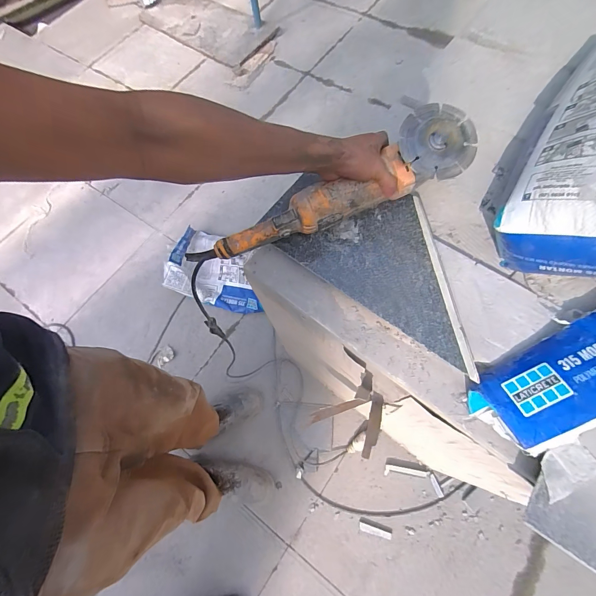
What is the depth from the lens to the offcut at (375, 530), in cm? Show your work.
Edge pixels: (359, 526), (392, 535)
True span across the line of sight: about 10.7 cm
Span in pixels = sqrt((392 - 359)^2 + (535 - 526)^2) = 34 px
Focal length: about 330 px
Distance from the camera = focal length * true span / span in pixels = 330 * 10.7 / 34 = 103.9 cm
